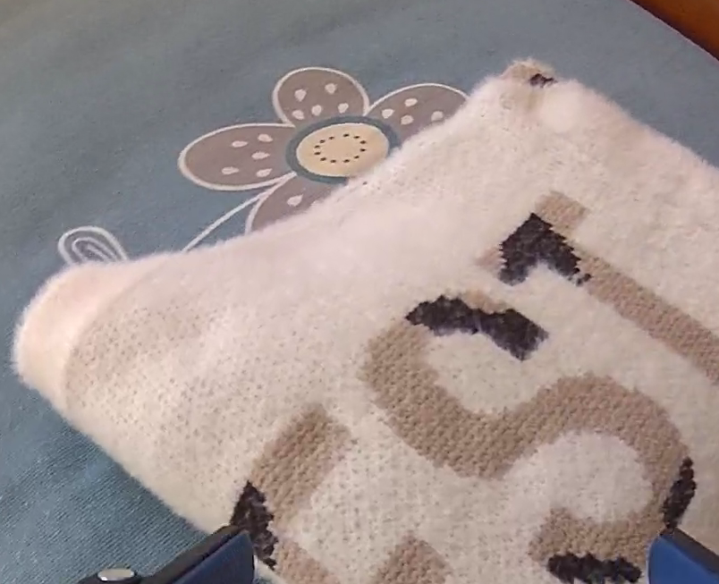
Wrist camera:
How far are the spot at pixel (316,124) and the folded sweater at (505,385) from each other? ~9 in
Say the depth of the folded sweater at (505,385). ~8 in
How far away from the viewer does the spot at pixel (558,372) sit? ~8 in
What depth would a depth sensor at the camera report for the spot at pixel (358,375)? ~8 in
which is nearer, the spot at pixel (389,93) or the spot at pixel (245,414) the spot at pixel (245,414)
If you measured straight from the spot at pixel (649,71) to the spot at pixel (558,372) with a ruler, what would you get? ~13 in
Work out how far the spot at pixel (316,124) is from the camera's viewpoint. ~14 in
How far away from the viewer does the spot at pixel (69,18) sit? ~17 in
